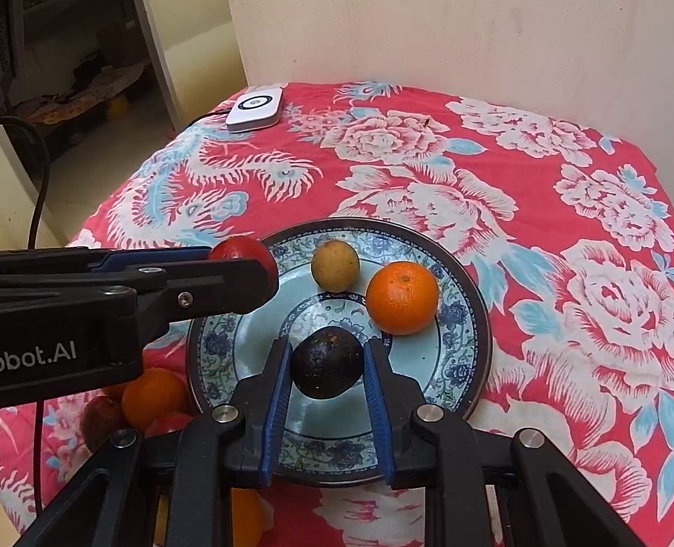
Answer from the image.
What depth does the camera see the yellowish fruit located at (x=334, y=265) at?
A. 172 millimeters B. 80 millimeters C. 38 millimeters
A. 172 millimeters
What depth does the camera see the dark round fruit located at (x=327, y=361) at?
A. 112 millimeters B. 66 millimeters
A. 112 millimeters
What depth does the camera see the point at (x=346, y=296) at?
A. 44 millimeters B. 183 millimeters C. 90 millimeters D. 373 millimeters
B. 183 millimeters
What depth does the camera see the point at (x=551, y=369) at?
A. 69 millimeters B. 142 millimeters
B. 142 millimeters
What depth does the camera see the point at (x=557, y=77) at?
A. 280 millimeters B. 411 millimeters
A. 280 millimeters
